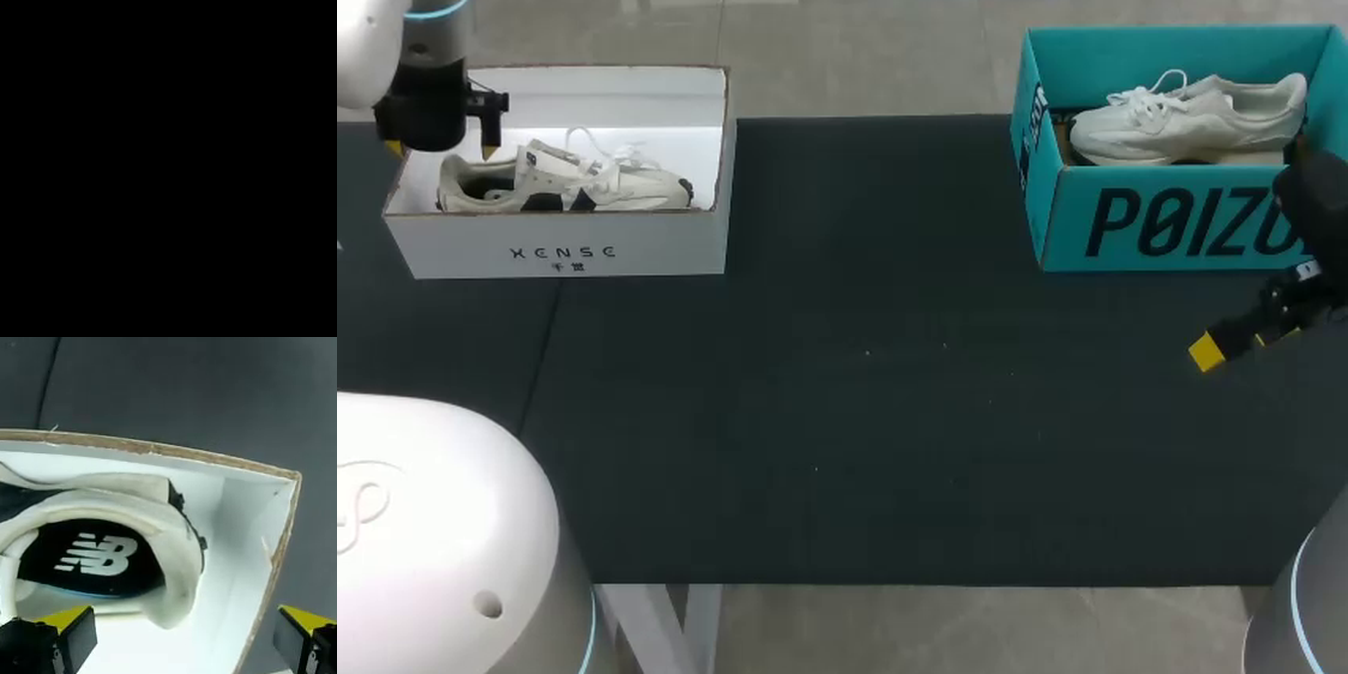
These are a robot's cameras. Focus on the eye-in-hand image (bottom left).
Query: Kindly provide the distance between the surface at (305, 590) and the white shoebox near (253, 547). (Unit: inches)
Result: roughly 7.6 inches
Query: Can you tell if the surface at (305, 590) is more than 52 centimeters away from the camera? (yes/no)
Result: no
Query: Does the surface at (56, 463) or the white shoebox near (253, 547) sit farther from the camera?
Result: the surface at (56, 463)
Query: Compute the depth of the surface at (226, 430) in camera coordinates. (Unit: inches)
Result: roughly 8.6 inches
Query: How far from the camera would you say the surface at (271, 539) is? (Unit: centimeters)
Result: roughly 14.3 centimeters
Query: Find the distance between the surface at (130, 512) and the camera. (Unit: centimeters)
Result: roughly 12.8 centimeters
